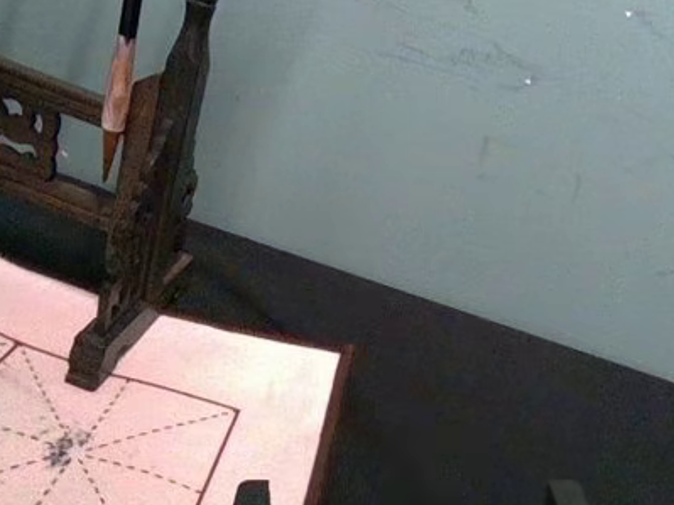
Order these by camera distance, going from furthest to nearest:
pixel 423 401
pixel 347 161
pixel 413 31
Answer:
pixel 347 161 > pixel 413 31 > pixel 423 401

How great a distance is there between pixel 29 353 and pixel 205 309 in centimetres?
9.0

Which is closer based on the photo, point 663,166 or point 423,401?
point 423,401

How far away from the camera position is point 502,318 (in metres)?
0.427

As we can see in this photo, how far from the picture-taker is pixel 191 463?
26.3cm

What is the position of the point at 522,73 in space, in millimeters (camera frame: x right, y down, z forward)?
(104, -100, 372)

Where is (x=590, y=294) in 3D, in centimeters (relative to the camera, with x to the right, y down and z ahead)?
(16.2, 2.7, 41.6)

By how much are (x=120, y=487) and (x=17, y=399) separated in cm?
6.0

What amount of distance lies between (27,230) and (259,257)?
128 mm

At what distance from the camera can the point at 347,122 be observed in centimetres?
39.6

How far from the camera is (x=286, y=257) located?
0.424 meters

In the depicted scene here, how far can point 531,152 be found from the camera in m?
0.385

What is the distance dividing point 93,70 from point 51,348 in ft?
0.635

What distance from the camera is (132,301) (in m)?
0.299

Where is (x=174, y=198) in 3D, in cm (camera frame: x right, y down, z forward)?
(-7.0, -2.3, 29.7)

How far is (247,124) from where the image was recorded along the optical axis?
1.327ft

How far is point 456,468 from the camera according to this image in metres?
0.301

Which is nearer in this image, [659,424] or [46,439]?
[46,439]

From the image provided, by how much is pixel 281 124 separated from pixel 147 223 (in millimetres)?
140

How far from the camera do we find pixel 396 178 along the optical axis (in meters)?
0.403

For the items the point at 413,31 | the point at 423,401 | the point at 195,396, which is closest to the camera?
the point at 195,396

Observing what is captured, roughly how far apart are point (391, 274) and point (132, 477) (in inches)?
8.61

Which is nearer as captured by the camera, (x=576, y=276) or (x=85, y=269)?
(x=85, y=269)
